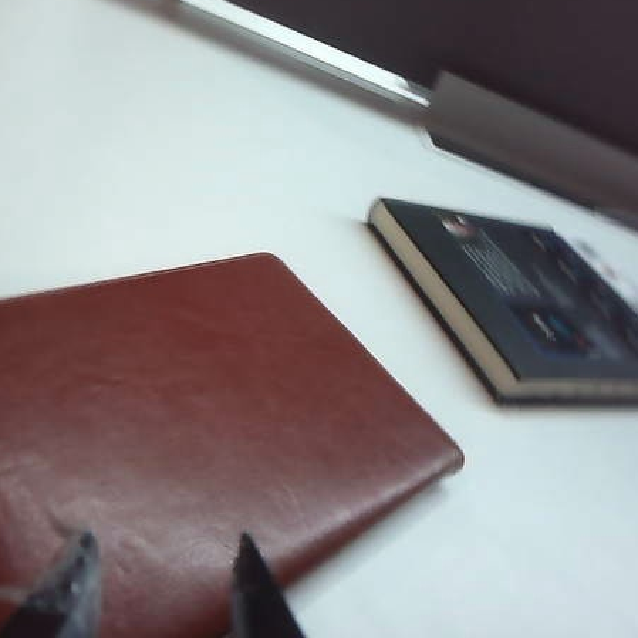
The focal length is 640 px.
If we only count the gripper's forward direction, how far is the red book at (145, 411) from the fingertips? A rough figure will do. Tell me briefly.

0.13 metres or so.

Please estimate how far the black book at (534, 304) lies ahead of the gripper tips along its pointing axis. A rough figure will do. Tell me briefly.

About 0.32 metres along the axis.

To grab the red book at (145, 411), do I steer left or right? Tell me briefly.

It's left for the red book at (145, 411).

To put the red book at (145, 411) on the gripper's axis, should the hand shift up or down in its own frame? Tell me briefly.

The gripper should go down.

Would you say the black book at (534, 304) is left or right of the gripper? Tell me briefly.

Right, that's it.

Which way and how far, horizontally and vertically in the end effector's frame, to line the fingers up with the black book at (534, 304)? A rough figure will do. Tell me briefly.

Shift 0.21 metres right and 0.14 metres down.

